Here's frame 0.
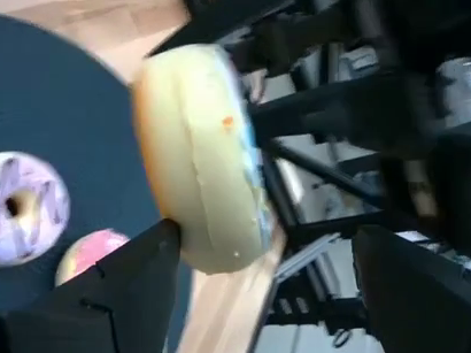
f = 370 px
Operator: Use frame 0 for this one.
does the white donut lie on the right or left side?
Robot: left
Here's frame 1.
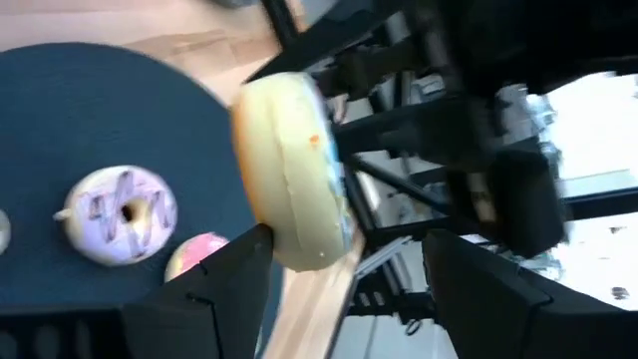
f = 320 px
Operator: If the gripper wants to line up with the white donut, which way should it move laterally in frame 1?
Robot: left
